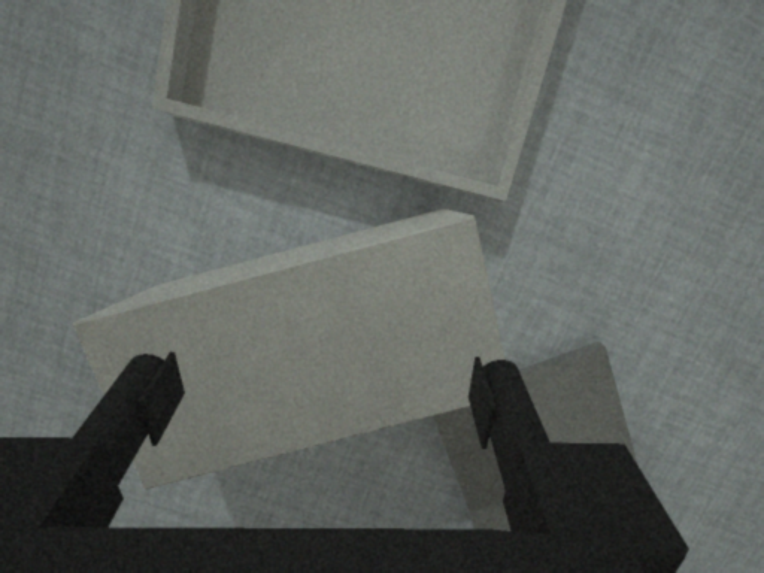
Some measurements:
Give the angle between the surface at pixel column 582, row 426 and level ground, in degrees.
0

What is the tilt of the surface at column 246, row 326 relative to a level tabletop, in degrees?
0

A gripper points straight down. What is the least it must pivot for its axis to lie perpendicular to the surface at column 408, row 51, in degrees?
0

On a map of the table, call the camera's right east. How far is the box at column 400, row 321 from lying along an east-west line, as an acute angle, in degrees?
15

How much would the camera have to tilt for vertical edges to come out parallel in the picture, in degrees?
78

